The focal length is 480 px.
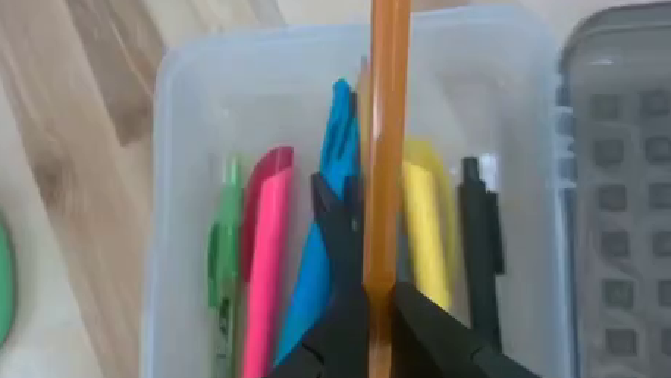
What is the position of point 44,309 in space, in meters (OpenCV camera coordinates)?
(-0.125, 0.052, 0.198)

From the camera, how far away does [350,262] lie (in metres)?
0.17

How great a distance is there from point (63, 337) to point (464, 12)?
0.20m

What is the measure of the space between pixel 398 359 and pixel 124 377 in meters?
0.15

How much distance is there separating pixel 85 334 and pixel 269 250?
91mm

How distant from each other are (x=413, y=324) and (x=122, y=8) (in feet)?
0.67

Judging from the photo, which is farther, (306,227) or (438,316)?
(306,227)

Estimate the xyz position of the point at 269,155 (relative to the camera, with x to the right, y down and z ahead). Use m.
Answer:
(-0.025, -0.013, 0.182)

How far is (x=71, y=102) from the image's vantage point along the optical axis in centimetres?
21.4

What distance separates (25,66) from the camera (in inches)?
8.70

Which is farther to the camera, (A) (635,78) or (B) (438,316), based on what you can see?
(A) (635,78)

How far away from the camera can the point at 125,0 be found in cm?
21.9

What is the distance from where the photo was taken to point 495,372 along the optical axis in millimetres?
65

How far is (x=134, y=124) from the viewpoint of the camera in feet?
0.68

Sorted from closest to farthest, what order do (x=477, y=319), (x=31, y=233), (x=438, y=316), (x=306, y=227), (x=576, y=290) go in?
(x=438, y=316)
(x=576, y=290)
(x=477, y=319)
(x=306, y=227)
(x=31, y=233)

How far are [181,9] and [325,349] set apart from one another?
189 millimetres

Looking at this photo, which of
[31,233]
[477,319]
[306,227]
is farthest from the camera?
[31,233]

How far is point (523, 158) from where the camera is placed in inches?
6.63

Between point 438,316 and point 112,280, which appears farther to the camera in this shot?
point 112,280

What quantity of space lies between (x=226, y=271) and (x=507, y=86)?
0.409 feet

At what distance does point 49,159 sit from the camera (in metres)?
0.21

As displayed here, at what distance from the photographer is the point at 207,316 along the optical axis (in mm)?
186

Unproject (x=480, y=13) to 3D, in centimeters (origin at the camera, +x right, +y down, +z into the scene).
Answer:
(5.1, -6.1, 17.3)
